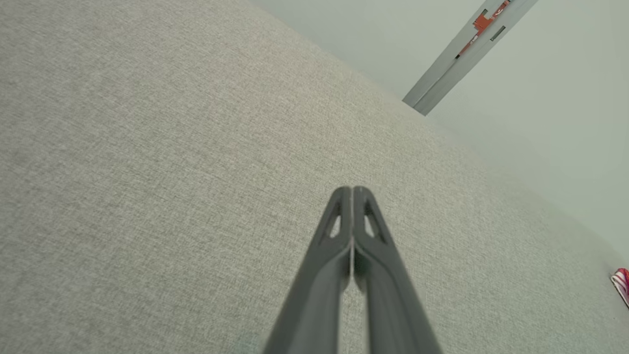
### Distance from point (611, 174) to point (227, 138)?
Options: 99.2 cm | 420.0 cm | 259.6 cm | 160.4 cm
99.2 cm

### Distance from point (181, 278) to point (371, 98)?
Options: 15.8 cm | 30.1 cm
30.1 cm

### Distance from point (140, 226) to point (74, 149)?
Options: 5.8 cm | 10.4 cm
5.8 cm

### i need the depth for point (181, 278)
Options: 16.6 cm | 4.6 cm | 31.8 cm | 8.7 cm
16.6 cm

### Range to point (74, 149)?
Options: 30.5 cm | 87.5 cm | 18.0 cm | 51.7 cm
18.0 cm

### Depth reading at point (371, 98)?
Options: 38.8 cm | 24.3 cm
38.8 cm

